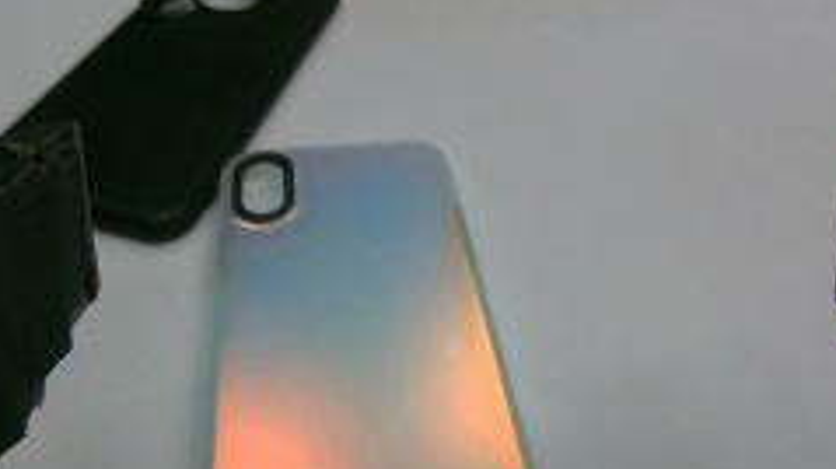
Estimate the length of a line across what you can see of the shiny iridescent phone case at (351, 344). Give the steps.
Real size ~ 7.4 cm
Edges: (222, 344), (494, 344)
Size in pixels = 494 - 222 = 272 px
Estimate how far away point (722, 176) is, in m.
0.27
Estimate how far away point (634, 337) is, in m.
0.21
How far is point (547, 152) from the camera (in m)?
0.28
